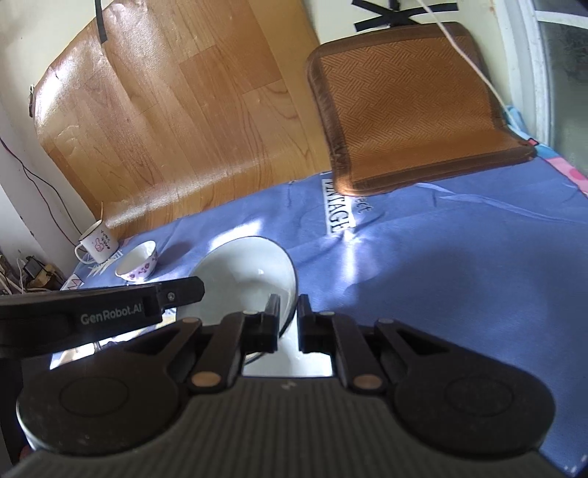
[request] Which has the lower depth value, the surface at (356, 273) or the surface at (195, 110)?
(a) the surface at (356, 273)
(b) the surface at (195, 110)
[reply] a
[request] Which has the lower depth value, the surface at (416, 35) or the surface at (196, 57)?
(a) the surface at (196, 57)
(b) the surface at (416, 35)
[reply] b
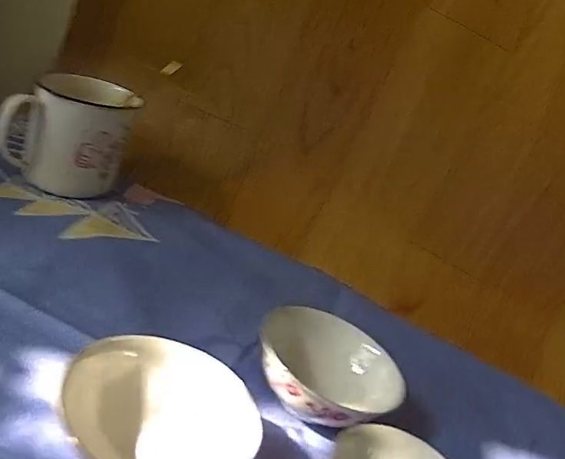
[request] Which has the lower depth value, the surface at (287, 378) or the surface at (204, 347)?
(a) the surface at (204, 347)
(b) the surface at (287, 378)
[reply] b
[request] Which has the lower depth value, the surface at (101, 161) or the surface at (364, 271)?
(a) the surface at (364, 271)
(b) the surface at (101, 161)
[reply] b
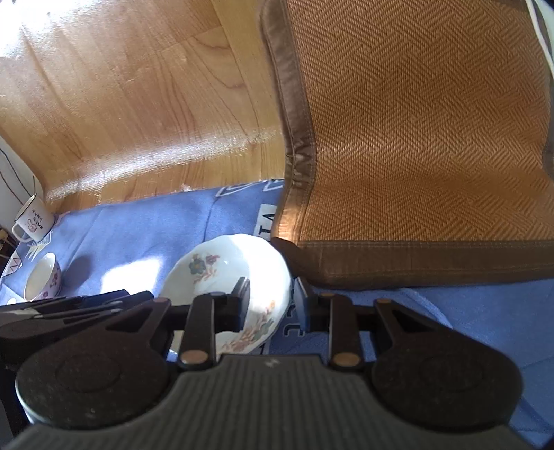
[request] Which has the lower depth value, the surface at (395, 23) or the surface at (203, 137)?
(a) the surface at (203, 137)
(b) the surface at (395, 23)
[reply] b
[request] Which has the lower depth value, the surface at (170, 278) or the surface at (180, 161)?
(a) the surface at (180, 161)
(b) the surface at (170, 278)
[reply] b
